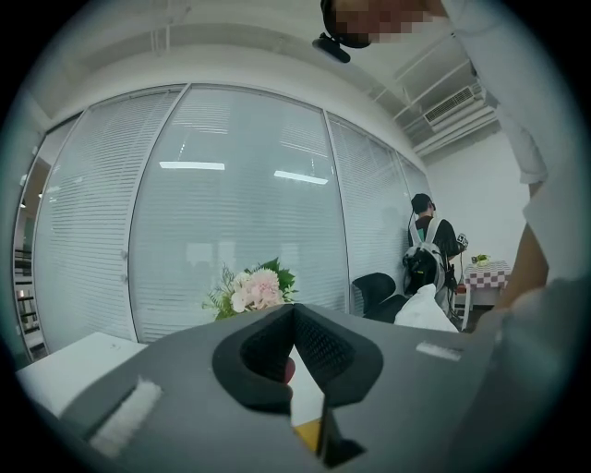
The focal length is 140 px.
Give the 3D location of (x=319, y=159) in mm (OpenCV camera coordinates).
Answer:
(146, -482, 808)

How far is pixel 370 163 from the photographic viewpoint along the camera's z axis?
1032mm

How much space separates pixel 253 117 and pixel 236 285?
92.7 cm

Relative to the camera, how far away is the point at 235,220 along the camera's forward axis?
56.4cm

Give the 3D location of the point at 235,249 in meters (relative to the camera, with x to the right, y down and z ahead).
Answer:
(-0.248, 0.059, 0.547)

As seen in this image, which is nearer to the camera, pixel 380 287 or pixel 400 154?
pixel 380 287

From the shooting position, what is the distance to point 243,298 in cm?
23.1

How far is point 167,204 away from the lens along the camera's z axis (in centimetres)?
45.5

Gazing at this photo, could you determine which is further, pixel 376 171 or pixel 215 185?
pixel 376 171

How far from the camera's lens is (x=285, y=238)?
640mm

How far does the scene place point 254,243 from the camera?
1.909 ft

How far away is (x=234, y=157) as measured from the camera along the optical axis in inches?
23.64

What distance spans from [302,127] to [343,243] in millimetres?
811

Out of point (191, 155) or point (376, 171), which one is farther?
point (376, 171)

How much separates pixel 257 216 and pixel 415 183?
1965 millimetres

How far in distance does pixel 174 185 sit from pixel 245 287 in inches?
22.92

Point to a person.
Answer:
[446, 236]

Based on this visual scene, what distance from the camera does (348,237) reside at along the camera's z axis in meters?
0.785
